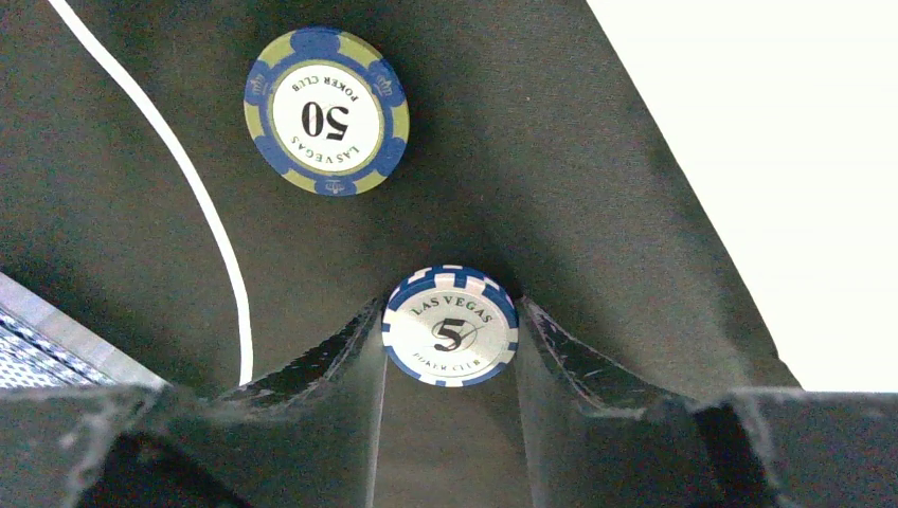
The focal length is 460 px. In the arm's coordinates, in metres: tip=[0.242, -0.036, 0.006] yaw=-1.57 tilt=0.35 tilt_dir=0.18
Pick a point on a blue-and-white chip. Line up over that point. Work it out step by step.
Blue-and-white chip: at (450, 316)
Where the gripper would land: (450, 309)
Offset right in the image: about 0.002 m
Offset up in the image: about 0.009 m
Image right, in the arm's axes = (cos(yaw), sin(yaw)) = (cos(-1.57), sin(-1.57)) = (0.001, -1.000)
Image up, in the arm's axes = (-sin(yaw), cos(yaw)) = (1.000, 0.001)
Move = offset right * image right + offset up * image up = 0.002 * (0.001, -1.000) + 0.009 * (1.000, 0.001) = (0.009, -0.002) m
New position = tip + move = (0.242, -0.036) + (0.009, -0.002) = (0.251, -0.038) m
Distance to move = sqrt(0.009^2 + (-0.002)^2) = 0.009 m
Lined up to begin with (within 0.02 m)? 0.009 < 0.02, so yes
